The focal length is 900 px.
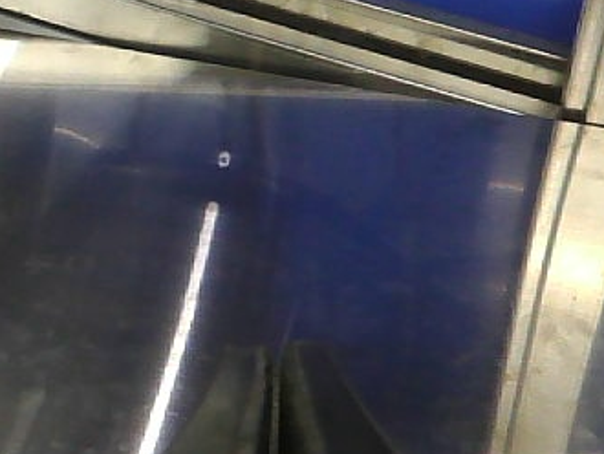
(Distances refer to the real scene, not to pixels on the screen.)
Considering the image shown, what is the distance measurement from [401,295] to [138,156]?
0.200 m

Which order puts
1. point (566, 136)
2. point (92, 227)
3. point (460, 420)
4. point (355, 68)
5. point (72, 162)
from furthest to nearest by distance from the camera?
point (355, 68) → point (566, 136) → point (72, 162) → point (92, 227) → point (460, 420)

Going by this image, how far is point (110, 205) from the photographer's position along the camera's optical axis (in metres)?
0.529

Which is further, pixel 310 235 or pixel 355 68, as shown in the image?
pixel 355 68

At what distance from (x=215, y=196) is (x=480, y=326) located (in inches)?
6.94

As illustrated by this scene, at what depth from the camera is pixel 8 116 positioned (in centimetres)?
60.2

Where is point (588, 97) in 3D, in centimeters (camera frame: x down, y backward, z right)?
(-8.8, -62.1, 19.4)

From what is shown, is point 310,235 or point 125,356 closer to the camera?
point 125,356

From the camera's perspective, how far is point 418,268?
49.9cm

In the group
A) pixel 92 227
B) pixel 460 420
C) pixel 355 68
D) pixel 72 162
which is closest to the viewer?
pixel 460 420

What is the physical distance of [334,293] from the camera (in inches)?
18.82

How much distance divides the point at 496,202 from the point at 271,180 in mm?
137

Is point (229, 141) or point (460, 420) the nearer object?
point (460, 420)

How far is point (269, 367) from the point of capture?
0.111m

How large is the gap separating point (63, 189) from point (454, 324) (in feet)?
0.800

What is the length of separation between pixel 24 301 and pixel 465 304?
8.93 inches

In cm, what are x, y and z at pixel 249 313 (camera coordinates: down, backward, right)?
(4.4, -46.2, -2.7)

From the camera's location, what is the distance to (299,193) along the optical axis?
1.807ft

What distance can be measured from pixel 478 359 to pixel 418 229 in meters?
0.104

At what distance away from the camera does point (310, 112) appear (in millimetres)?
629

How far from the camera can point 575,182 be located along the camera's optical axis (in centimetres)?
57.2

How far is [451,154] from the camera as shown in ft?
1.943

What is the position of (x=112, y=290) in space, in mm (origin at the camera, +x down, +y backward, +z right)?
(33, -470, -99)
